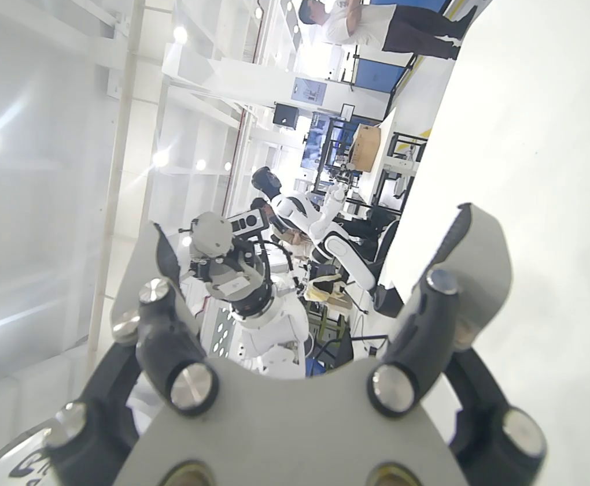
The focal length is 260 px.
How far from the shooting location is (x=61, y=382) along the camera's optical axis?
389.4 cm

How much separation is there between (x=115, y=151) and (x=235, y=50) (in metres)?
2.363

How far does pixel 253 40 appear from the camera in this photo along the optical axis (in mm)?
4050

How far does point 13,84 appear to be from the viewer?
221.3 centimetres

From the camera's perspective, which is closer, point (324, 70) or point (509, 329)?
point (509, 329)

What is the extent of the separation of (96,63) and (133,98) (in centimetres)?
42.1

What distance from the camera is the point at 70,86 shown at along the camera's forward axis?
2.576 metres

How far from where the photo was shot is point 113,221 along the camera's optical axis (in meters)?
3.427

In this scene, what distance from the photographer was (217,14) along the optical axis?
3157 millimetres

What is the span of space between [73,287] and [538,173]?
4459 millimetres

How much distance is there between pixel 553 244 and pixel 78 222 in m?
4.071

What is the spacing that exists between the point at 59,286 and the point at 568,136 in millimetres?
4371

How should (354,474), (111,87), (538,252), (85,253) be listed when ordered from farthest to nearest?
(85,253) > (111,87) > (538,252) > (354,474)

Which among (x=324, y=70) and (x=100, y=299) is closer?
(x=100, y=299)

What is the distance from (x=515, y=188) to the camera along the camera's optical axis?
241 mm

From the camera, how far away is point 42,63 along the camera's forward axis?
2311 millimetres

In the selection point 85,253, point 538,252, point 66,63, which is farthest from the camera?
point 85,253

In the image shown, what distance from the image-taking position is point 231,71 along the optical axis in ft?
11.045

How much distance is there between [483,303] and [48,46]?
3.667 m

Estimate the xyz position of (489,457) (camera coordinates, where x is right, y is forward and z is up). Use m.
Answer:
(0.048, 0.068, -0.052)

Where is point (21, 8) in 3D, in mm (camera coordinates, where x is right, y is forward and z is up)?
(-2238, 2021, 1927)

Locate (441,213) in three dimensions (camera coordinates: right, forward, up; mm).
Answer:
(247, 406, 50)
